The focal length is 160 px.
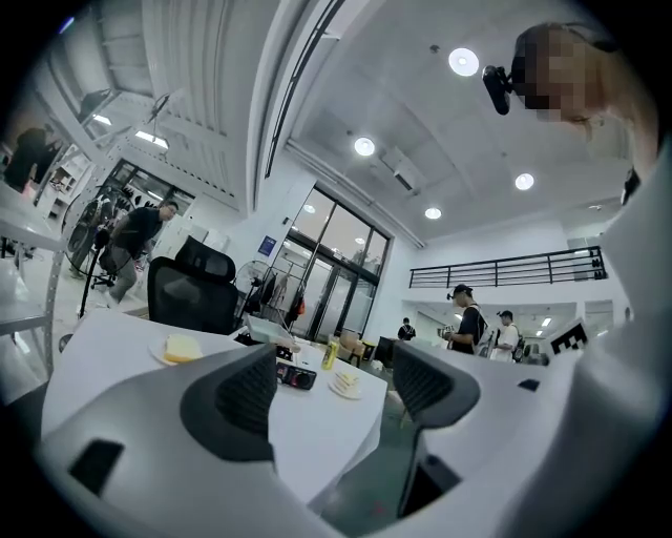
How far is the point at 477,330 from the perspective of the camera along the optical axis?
1.123 metres

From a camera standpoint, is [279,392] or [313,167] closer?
[279,392]

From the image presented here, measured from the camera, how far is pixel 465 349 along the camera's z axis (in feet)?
3.863

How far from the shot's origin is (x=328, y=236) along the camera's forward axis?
187.97 inches

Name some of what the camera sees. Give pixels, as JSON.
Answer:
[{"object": "pan", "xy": [270, 332]}]

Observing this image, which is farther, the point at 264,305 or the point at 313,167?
the point at 313,167

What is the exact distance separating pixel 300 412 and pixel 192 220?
166.80 inches

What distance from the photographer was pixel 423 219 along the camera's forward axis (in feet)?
18.445

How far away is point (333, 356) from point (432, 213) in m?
5.323

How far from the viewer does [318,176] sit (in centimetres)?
447.2

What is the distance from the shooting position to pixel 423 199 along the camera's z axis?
4879 millimetres

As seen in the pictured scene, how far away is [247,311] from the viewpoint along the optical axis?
3.099 meters

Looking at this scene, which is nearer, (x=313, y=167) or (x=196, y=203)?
(x=196, y=203)

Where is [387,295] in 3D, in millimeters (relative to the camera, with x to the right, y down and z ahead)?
(1769, 947, 5315)

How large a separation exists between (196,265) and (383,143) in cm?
507.9

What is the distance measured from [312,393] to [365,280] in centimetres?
499.8

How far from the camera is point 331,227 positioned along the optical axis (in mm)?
4862

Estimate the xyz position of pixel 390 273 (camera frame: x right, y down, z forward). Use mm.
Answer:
(1880, 187, 5452)
